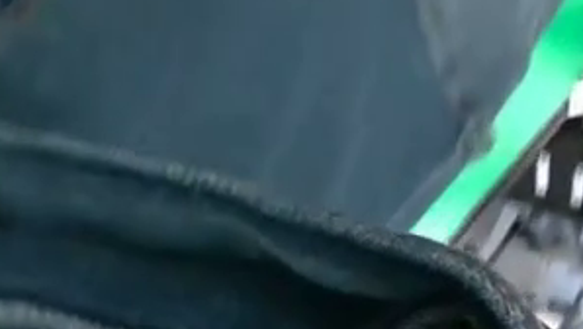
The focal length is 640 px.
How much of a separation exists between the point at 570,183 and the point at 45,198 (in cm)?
64.5

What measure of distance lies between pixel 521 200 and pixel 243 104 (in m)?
0.601

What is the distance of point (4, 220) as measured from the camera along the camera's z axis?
144mm

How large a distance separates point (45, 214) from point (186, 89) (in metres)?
0.069

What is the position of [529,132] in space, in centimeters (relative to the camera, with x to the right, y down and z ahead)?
(17.6, -2.5, 45.3)

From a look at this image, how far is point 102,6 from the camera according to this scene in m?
0.177

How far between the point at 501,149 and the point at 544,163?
297 mm

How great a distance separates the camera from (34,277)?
0.445ft

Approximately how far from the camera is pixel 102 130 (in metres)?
0.182

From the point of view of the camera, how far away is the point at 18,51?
0.165m

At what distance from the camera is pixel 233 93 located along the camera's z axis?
21.0cm

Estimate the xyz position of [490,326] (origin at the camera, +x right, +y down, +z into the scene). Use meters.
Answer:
(0.028, 0.023, 0.085)

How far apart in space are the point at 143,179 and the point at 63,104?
5.9cm

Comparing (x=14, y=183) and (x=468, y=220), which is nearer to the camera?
(x=14, y=183)

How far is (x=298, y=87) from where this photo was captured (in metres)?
0.230

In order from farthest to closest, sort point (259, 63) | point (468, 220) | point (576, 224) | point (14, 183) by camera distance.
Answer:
point (576, 224)
point (468, 220)
point (259, 63)
point (14, 183)

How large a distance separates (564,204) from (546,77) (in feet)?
0.964

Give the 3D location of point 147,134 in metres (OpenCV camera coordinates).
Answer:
(-0.039, -0.008, 0.191)

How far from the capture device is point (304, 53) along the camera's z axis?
0.229 metres

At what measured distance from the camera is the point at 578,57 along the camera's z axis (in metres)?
0.494

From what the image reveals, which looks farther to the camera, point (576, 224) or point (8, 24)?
point (576, 224)

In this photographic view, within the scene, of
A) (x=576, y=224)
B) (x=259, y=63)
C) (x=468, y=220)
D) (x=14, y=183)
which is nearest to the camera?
(x=14, y=183)
